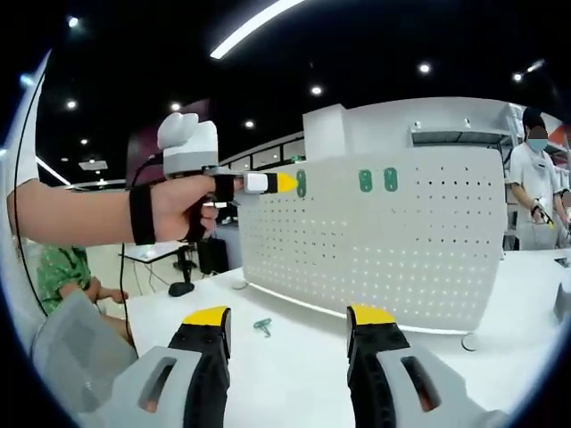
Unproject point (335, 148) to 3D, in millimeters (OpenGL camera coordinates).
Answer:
(694, 1075, -2604)

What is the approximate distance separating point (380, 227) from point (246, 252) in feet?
1.42

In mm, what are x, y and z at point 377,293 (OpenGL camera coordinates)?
(189, -155, -346)

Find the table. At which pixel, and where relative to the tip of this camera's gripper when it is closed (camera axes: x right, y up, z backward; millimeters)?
(294, 374), offset (0, -202, -109)

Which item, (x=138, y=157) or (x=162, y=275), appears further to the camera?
(x=162, y=275)

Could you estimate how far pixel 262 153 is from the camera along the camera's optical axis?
175.95 inches

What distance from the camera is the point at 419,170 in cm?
27.2

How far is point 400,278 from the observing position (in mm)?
314

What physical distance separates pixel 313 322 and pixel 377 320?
366 millimetres

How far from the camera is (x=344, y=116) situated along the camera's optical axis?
2.55 metres

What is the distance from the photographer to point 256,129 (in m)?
4.02

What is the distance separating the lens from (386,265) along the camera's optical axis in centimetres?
33.1

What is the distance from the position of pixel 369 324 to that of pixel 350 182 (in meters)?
0.33

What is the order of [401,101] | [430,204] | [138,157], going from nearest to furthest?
[430,204]
[138,157]
[401,101]

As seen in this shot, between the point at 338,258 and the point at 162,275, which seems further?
the point at 162,275

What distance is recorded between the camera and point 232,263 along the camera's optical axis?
259.2 centimetres

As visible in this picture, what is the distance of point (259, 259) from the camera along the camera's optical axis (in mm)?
575

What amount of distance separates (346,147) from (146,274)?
3.85 metres
